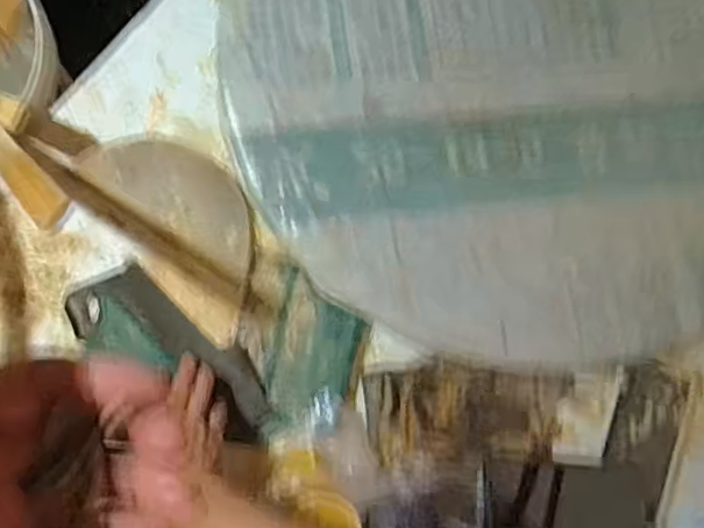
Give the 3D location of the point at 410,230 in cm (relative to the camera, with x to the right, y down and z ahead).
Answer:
(5.0, -3.3, 68.7)

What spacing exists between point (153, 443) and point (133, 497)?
0.02 metres

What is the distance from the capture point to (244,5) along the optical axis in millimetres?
690

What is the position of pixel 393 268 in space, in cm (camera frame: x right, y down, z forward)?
(3.4, 0.5, 67.5)

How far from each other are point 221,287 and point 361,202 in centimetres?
16.3

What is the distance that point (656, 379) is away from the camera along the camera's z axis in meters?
0.75

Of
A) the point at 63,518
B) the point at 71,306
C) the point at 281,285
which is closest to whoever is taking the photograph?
the point at 63,518

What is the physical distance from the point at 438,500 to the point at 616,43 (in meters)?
0.52

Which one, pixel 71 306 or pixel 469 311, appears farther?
pixel 469 311

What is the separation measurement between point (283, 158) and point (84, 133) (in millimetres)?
211

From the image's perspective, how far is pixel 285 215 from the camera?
0.65 meters

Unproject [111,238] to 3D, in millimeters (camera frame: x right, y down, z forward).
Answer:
(-246, -26, 636)

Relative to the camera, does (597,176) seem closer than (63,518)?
No

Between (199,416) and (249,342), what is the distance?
108mm

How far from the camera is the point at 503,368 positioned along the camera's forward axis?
0.70 metres

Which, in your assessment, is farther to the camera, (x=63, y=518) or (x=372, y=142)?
(x=372, y=142)

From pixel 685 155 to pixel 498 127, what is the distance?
0.652ft

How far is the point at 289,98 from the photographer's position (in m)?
0.68

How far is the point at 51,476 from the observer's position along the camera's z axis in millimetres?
192

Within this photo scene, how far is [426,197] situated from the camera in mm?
699

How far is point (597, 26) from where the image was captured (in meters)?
0.80

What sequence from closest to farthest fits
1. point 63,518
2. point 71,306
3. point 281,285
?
point 63,518 < point 71,306 < point 281,285

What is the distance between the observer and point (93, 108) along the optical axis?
0.66m
